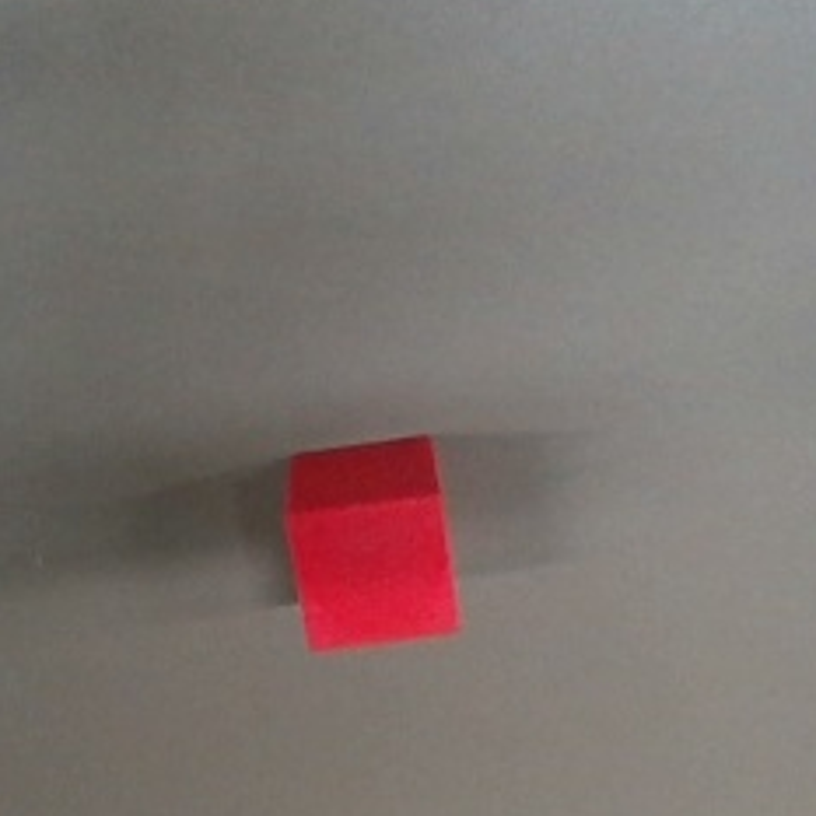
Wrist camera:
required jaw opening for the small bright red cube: 35 millimeters
